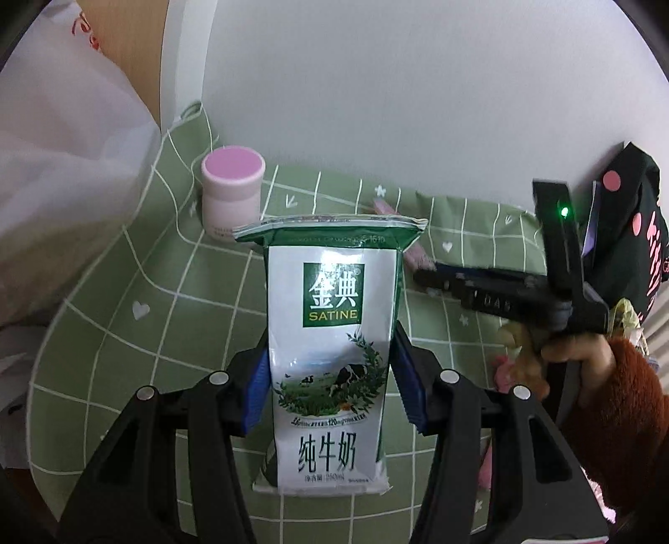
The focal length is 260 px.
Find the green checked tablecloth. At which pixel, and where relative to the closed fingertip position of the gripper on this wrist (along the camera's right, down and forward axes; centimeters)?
(126, 318), offset (-14.0, -0.1, 0.2)

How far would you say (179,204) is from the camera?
16.4 centimetres

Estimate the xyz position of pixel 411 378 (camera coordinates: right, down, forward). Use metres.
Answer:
(0.028, 0.038, 0.079)

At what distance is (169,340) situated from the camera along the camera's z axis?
5.77 inches

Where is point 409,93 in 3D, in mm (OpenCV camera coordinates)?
(77, -172, 201)

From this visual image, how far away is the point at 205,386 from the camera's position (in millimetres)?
71

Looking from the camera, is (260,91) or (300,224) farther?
(260,91)

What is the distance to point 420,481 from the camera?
13.8 cm

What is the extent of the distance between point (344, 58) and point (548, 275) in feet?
0.80

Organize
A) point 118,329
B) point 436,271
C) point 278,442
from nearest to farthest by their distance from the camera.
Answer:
point 278,442
point 118,329
point 436,271

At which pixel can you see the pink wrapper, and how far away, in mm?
[414, 255], 249 mm

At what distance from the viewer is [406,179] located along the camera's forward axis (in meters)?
0.29

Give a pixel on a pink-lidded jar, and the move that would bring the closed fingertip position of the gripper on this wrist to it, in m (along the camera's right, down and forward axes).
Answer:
(232, 188), offset (-0.068, -0.090, 0.033)

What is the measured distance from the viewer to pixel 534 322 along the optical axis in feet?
0.43

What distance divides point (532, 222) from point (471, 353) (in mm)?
216

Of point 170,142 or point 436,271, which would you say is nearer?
point 170,142

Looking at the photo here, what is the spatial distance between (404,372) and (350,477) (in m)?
0.06

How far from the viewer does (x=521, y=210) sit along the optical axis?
0.898 ft

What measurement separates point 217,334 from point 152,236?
80 millimetres

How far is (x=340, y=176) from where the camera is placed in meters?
0.28
